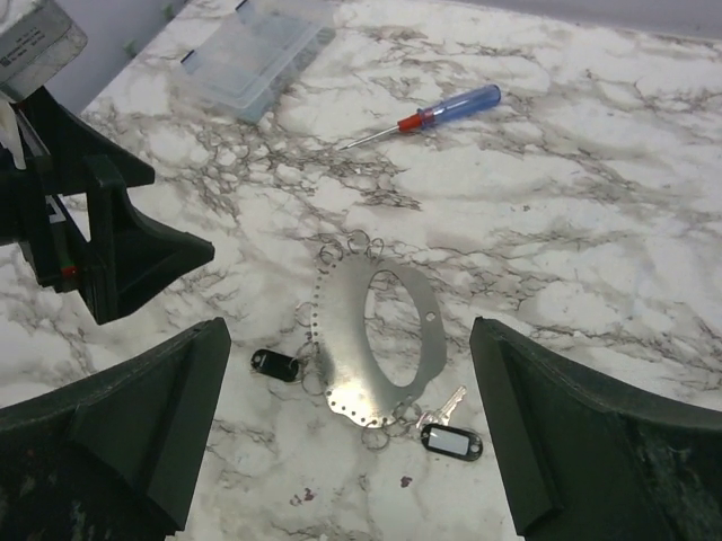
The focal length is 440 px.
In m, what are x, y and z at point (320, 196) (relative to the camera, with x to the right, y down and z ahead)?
(-0.048, -0.085, 0.489)

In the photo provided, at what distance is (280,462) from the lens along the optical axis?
36.8 centimetres

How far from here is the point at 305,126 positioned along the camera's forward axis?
544 mm

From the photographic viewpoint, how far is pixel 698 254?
381 millimetres

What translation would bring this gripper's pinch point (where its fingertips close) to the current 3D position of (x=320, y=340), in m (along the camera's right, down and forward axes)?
(-0.034, 0.042, 0.259)

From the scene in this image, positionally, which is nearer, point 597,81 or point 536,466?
point 536,466

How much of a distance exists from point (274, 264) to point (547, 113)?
34.0 centimetres

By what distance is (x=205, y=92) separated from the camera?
55.3 cm

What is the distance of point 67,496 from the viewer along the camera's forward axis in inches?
2.77

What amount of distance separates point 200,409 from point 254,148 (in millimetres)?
471

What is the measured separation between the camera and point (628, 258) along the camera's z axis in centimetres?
39.1

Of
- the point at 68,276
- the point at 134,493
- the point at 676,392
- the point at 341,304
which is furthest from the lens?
the point at 341,304

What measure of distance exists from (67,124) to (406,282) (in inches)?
11.35

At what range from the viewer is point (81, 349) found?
45.7cm

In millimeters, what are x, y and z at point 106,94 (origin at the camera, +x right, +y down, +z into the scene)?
(-389, -271, 660)

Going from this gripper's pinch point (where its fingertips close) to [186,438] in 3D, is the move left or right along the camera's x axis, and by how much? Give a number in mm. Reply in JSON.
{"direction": "left", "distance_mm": 41}

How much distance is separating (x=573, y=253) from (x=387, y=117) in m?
0.264

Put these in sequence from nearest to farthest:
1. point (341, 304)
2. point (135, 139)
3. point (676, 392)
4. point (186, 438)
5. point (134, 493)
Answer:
point (134, 493) → point (186, 438) → point (676, 392) → point (341, 304) → point (135, 139)

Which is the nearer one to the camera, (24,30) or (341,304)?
(24,30)

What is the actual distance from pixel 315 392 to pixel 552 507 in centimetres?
31.9

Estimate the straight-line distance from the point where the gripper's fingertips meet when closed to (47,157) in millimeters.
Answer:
164

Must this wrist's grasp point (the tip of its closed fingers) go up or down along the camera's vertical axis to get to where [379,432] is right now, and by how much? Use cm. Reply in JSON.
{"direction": "down", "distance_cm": 11.1}

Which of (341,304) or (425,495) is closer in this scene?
(425,495)

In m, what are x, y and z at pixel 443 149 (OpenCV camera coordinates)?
(0.088, -0.137, 0.487)

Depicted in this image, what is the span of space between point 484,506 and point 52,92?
0.791 metres

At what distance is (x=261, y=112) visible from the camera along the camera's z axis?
0.564 metres

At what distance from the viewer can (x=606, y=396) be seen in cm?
8.0
